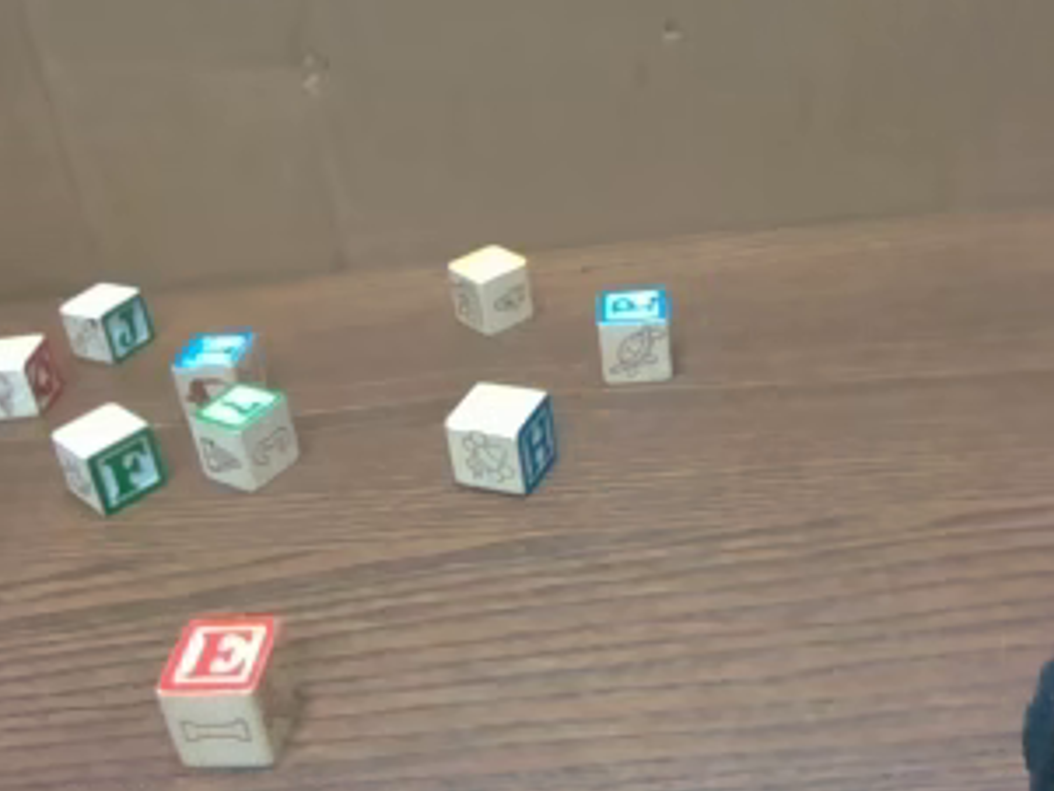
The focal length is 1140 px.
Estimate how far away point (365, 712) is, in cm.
34.7
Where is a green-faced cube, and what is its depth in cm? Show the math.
Location: (103, 442)
Opposite edges: (88, 415), (132, 503)
Size in pixels = √((132 - 88)² + (503 - 415)²) = 98 px
Actual size ≈ 4.0 cm
Depth = focal length · actual size / size in pixels = 1140 · 4.0 / 98 = 46.5 cm
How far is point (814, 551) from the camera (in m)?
0.380
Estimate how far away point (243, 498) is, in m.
0.458
